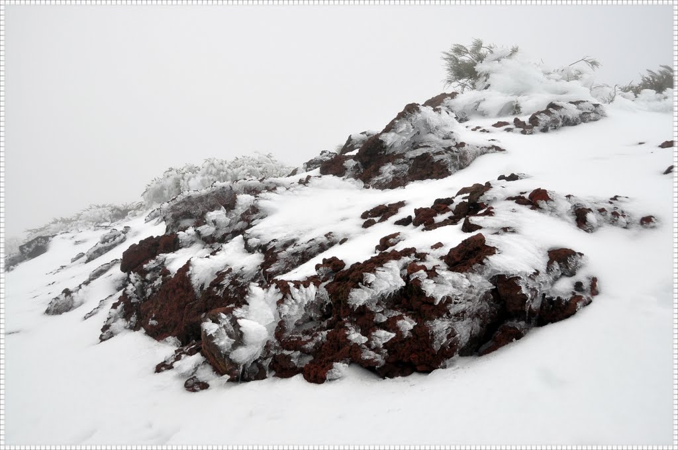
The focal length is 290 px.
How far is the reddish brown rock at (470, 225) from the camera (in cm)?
467.4
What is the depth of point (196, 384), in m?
4.074
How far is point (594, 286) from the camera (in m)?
3.643
